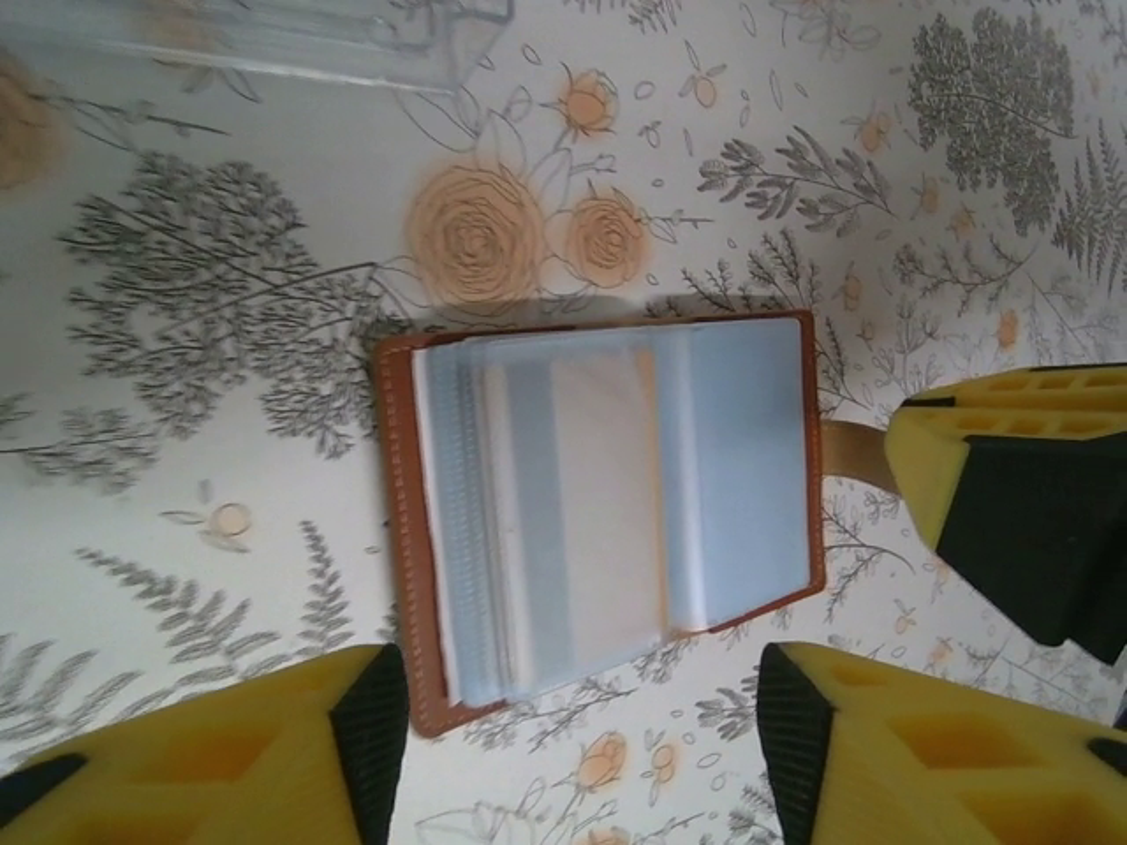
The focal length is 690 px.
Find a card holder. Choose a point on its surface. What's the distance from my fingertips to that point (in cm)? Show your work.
Where the fingertips would meet: at (582, 674), depth ≈ 9.4 cm
Card holder: at (581, 426), depth ≈ 18.7 cm
Forward = object depth - fingertip depth = 18.7 - 9.4 = 9.3 cm
Right of the fingertips ≈ 0.2 cm
Down from the fingertips ≈ -3.3 cm
Distance = √(forward² + right² + down²) = √(9.3² + 0.2² + (-3.3)²) = 9.9 cm
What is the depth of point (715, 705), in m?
0.24
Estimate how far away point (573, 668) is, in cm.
18.9
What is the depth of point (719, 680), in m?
0.24
